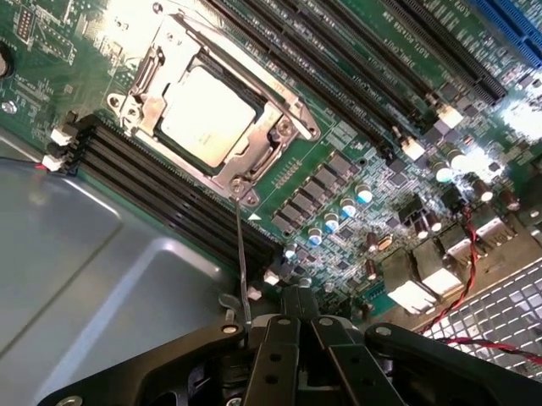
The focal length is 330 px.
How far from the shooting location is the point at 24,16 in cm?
16.8

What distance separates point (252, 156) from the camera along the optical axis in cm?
18.1

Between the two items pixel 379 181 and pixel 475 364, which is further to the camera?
pixel 379 181

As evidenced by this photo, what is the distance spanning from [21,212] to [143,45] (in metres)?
0.11

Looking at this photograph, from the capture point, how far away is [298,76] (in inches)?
6.28

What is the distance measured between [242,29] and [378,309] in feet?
0.62

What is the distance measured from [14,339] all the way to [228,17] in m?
0.17

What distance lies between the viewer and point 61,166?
196 millimetres

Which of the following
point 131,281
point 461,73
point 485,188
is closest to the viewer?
point 461,73

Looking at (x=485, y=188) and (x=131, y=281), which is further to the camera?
(x=131, y=281)

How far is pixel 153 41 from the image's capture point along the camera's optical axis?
16.0cm

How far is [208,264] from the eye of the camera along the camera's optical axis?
0.24m

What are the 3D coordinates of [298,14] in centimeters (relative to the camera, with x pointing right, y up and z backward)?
(1.2, 8.5, -14.6)

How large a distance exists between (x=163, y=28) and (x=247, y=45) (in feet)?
0.13

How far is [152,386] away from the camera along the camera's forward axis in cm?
8.0

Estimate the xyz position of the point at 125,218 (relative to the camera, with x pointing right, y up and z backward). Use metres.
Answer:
(-0.096, -0.008, -0.219)

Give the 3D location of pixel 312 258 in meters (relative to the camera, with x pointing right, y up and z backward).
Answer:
(0.028, -0.034, -0.222)

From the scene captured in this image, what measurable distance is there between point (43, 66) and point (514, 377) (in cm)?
23.9

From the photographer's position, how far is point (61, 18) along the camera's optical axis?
165 millimetres

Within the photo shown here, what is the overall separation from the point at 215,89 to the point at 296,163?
0.192 ft

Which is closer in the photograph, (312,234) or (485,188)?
(485,188)

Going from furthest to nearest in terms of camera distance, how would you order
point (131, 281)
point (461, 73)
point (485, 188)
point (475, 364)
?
point (131, 281)
point (485, 188)
point (461, 73)
point (475, 364)

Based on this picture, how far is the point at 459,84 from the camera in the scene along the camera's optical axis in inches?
6.00
